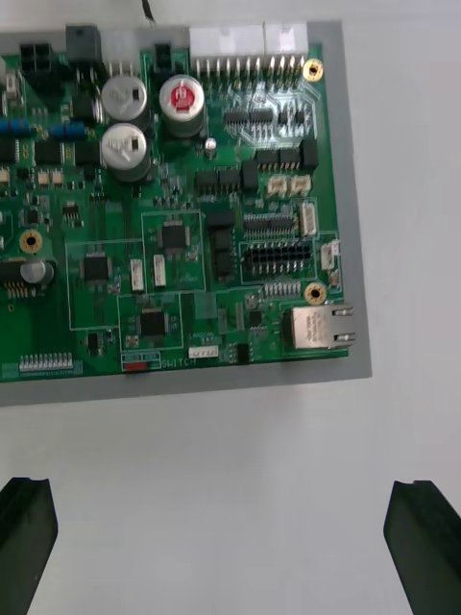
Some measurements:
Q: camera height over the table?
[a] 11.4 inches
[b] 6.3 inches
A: a
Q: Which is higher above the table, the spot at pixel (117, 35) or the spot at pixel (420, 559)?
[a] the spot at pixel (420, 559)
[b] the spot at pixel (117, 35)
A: a
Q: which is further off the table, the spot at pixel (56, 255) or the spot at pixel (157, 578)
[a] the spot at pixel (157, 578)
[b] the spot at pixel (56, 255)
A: b
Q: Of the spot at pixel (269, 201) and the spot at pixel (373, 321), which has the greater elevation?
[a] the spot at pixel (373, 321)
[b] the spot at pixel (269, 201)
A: b
